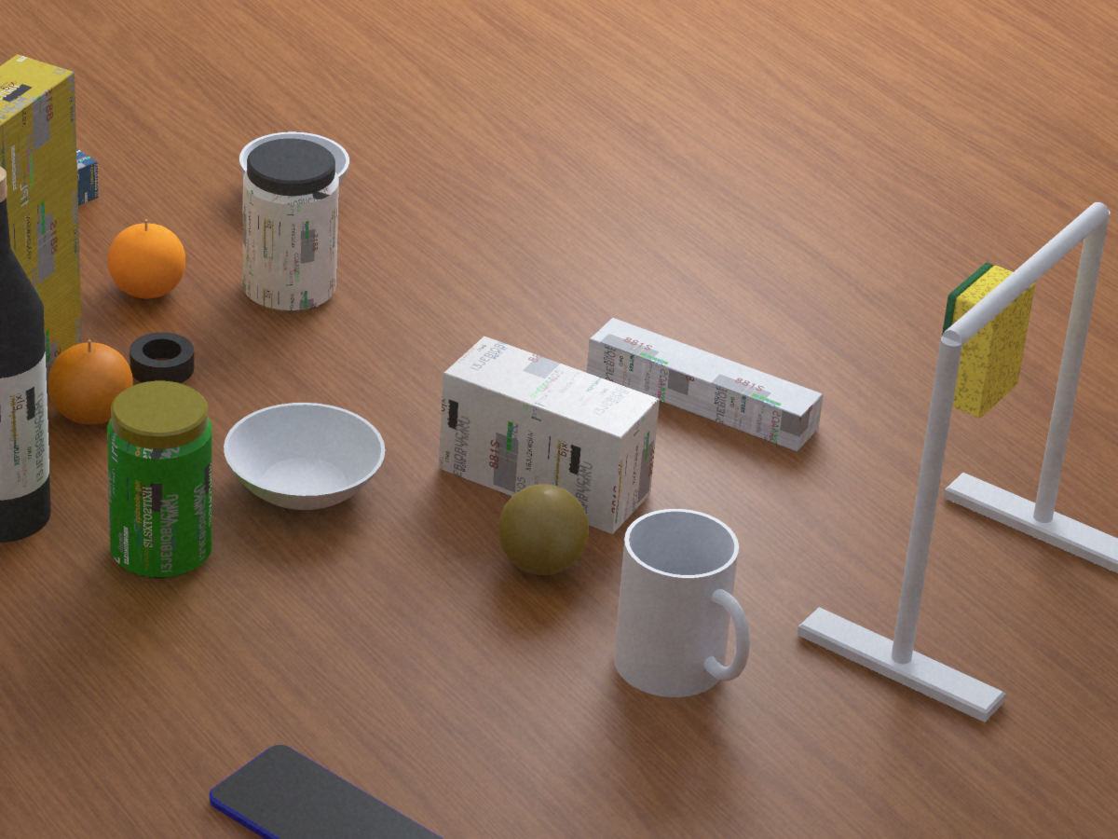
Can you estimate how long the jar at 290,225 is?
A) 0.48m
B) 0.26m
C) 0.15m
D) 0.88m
C
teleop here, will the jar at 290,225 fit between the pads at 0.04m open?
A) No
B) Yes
A
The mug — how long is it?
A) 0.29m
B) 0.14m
B
